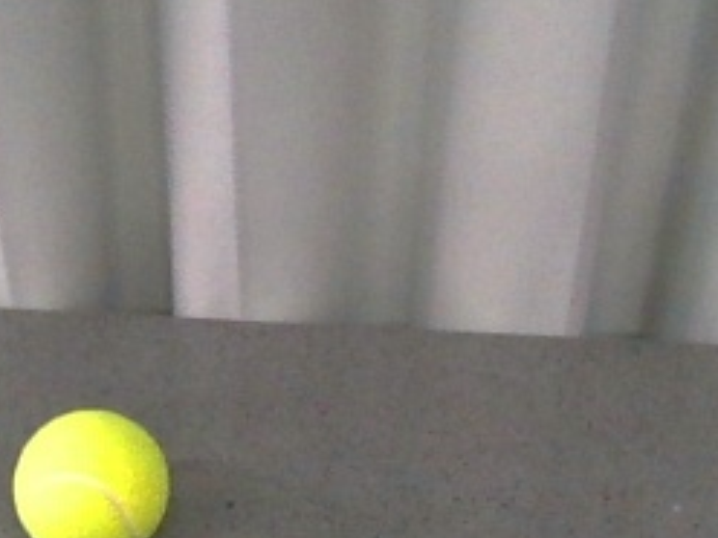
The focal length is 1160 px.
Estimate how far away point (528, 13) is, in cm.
61.6
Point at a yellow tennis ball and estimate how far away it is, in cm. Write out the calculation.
Pixel: (94, 472)
Edge pixels: (15, 488), (169, 488)
Apparent size = 169 - 15 = 154 px
True size ≈ 6.6 cm
Depth = focal length · true size / apparent size = 1160 · 6.6 / 154 = 49.7 cm
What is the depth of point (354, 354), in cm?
67.7
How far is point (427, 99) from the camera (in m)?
0.66
